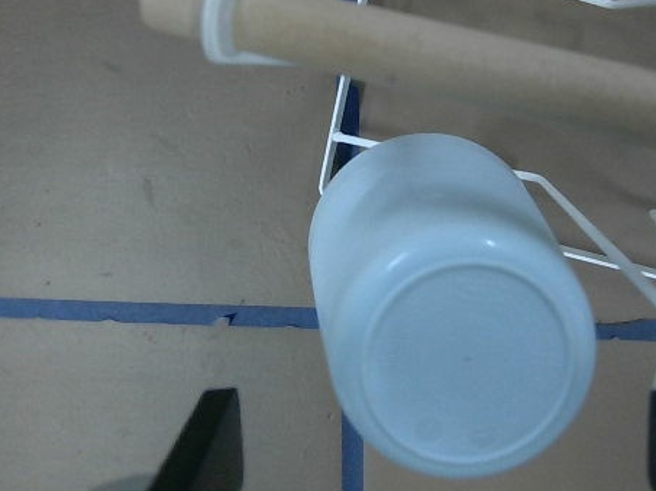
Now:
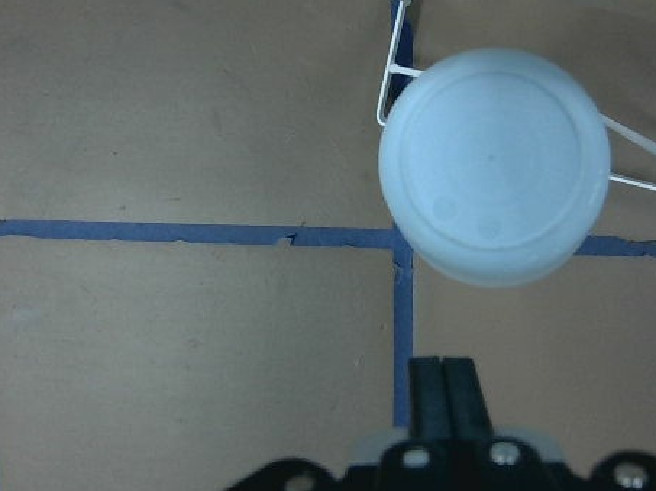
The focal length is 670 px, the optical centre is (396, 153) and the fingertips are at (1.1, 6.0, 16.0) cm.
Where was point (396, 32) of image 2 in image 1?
[339, 100]
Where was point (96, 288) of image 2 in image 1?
[18, 371]
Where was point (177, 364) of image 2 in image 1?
[106, 455]
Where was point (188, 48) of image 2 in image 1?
[119, 112]
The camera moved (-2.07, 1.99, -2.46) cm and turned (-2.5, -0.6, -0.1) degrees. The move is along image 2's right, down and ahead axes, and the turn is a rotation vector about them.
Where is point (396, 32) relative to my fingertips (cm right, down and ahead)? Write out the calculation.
In image 1: (339, 100)
Lens distortion: small
Without the rotation = (339, 100) rotated by (2.5, 0.6, 0.1) degrees = (346, 70)
Parallax in x = 346 − 396 = -50 px
Pixels from centre = 346 − 396 = -50 px
Depth = (focal length × move right − pixels from centre × move ahead) / parallax = (670 × (-2.07) − (-50) × (-2.46)) / (-50) = (-1386.9 − 123) / (-50) = -1509.9 / (-50) = 30.2 cm
Right of the camera = (x − centre x) × depth / focal length = (396 − 396) × 30.2 / 670 = 0.0 cm
Down from the camera = (y − centre y) × depth / focal length = (32 − 153) × 30.2 / 670 = -5.5 cm
Offset = (right, down, depth) − fingertips = (0.0, -5.5, 30.2) − (1.1, 6.0, 16.0) = (-1.1, -11.5, 14.2) cm
If I closed now, would that point be between the fingertips? no
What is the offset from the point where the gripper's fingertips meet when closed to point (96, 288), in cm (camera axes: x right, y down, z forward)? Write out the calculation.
In image 1: (18, 371)
Lens distortion: small
Without the rotation = (18, 371) rotated by (2.5, 0.6, 0.1) degrees = (32, 337)
Parallax in x = 32 − 96 = -64 px
Pixels from centre = 32 − 396 = -364 px
Depth = (focal length × move right − pixels from centre × move ahead) / parallax = (670 × (-2.07) − (-364) × (-2.46)) / (-64) = (-1386.9 − 895.44) / (-64) = -2282.34 / (-64) = 35.7 cm
Right of the camera = (x − centre x) × depth / focal length = (96 − 396) × 35.7 / 670 = -16.0 cm
Down from the camera = (y − centre y) × depth / focal length = (288 − 153) × 35.7 / 670 = 7.2 cm
Offset = (right, down, depth) − fingertips = (-16.0, 7.2, 35.7) − (1.1, 6.0, 16.0) = (-17.1, 1.2, 19.7) cm
If I closed now, would that point be between the fingertips? no
